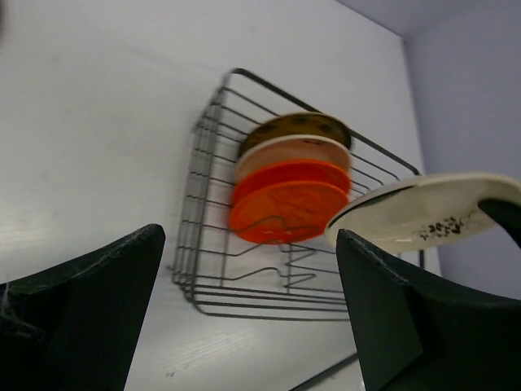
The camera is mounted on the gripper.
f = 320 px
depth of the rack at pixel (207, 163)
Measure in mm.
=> Relative to the camera, the rack at pixel (207, 163) sits at a depth of 420 mm.
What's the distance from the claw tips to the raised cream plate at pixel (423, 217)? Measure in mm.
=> The Euclidean distance from the gripper fingertips to the raised cream plate at pixel (423, 217) is 195 mm.
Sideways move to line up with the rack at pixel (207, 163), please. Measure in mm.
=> In the left-right direction, the rack at pixel (207, 163) is displaced from the claw by 66 mm left.
